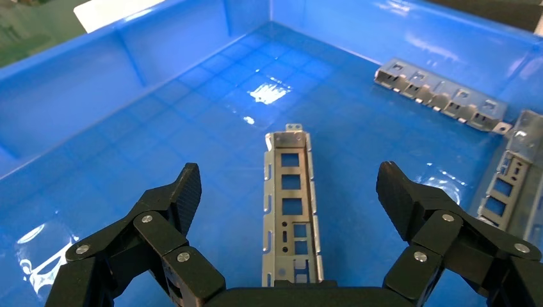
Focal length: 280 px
(1) Is pixel (191, 78) located more distant from the camera compared to pixel (273, 144)? Answer yes or no.
Solution: Yes
(2) distance camera the rail seen at (290, 210)
Solution: 202 mm, roughly.
(3) How far would I have to move to get from pixel (15, 173) to the rail seen at (290, 210) in a straight line?
Solution: 226 mm or so.
